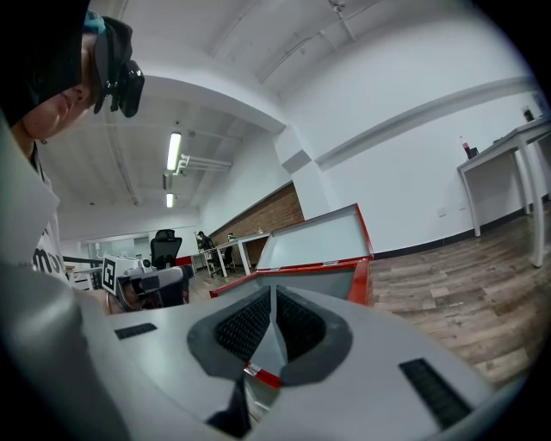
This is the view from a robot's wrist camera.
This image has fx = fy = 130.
<question>How far does the lid at (313, 241) lie from the point of view of this shot? [metres] A rough figure will do. Tell me briefly.</question>
<answer>It's 0.4 m away.</answer>
<question>From where the camera sits, does pixel (198, 114) lie nearer than pixel (384, 137)?</question>
<answer>no</answer>
<question>Can you measure the lid at (313, 241) to pixel (313, 119)? [metres] A rough figure will do. Tell me briefly.</question>
<answer>About 2.0 m apart.</answer>
<question>In this picture, how far from the camera is pixel (238, 178)? [metres] A rough figure will do. Tell me briefly.</question>
<answer>Approximately 3.1 m.</answer>
<question>Measure pixel (209, 171) to pixel (384, 137), straight line. [metres] A rough figure will do. Tell me briefly.</question>
<answer>Just about 4.3 m.</answer>
<question>Give me the range from the camera to pixel (209, 171). [metres] A rough figure will do. Tell me briefly.</question>
<answer>That's 3.7 m.</answer>
<question>Let me know the depth of pixel (276, 174). [metres] A rough figure will do. Tell me briefly.</question>
<answer>It's roughly 2.2 m from the lens.</answer>
